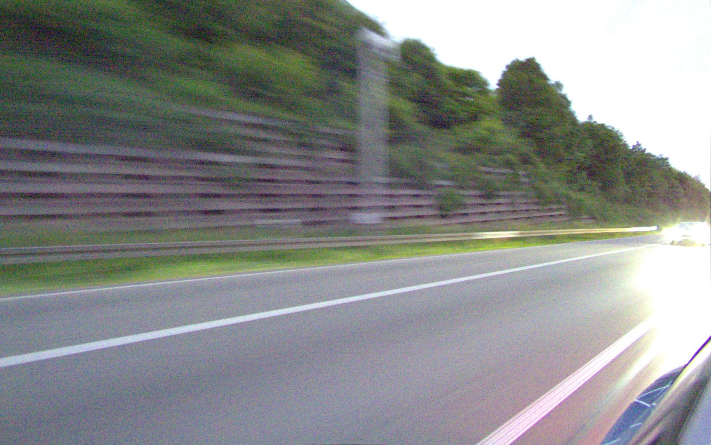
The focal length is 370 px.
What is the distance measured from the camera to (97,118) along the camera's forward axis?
11745mm

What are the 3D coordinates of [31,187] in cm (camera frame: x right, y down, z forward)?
(-902, -82, 1038)

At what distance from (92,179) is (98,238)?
2503 mm

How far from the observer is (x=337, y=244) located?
12296mm

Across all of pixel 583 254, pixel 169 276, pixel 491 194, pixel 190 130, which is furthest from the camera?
pixel 491 194

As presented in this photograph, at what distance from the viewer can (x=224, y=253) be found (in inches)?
427

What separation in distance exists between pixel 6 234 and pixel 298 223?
9.32 meters

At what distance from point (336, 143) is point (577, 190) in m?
39.4

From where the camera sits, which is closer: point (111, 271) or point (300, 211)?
point (111, 271)

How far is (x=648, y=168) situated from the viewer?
78015 mm

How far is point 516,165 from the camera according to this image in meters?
30.3

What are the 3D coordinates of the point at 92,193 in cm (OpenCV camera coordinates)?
(-797, -72, 1133)

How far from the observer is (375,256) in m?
13.3

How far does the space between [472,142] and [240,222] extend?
64.7 ft

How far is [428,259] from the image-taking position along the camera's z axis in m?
13.1

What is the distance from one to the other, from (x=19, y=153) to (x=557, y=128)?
45545 mm

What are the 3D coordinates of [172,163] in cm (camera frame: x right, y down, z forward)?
(-629, -185, 1300)

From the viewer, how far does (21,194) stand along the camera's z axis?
10.5m

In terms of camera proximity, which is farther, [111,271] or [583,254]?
[583,254]

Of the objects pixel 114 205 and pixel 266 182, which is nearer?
pixel 114 205

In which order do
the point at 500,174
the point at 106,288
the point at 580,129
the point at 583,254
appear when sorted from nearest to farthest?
the point at 106,288, the point at 583,254, the point at 500,174, the point at 580,129

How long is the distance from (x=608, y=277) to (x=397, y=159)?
1262 cm

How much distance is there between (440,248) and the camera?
628 inches
